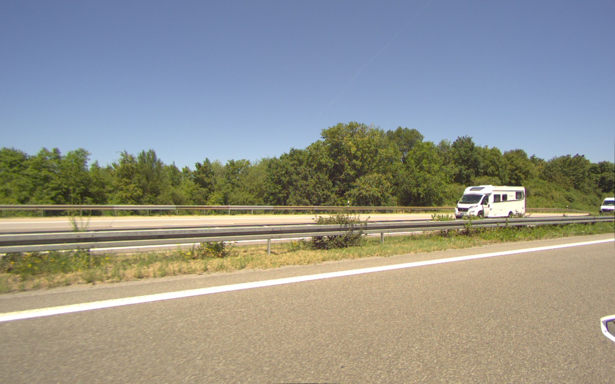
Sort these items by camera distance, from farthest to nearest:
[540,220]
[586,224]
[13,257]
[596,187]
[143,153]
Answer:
1. [596,187]
2. [143,153]
3. [586,224]
4. [540,220]
5. [13,257]

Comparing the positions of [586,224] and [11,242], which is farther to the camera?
[586,224]

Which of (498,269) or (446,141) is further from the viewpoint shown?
(446,141)

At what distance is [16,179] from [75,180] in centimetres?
775

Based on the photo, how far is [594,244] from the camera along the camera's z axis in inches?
423

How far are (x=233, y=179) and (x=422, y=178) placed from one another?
35.1 metres

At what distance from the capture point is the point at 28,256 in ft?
18.8

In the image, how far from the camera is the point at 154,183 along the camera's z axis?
57467 mm

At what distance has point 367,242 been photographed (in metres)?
9.43

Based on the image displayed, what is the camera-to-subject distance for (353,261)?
23.7 ft

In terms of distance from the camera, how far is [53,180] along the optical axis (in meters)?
48.1

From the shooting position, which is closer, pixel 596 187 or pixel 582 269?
pixel 582 269

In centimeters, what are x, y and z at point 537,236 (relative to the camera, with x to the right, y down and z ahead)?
(931, 166, 1290)

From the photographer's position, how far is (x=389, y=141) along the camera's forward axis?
54543 mm

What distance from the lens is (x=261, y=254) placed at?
7.57 metres

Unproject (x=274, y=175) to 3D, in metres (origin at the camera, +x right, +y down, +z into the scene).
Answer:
(-6.22, -3.18, 56.02)

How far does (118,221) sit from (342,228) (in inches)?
525

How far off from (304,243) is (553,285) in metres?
5.63

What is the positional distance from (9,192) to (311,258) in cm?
5950

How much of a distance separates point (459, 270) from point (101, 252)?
302 inches

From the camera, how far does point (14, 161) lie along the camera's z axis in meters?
50.6

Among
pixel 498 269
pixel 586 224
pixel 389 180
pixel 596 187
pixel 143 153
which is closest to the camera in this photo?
pixel 498 269

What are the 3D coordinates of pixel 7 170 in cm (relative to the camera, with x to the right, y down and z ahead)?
(-4706, -356, 4907)
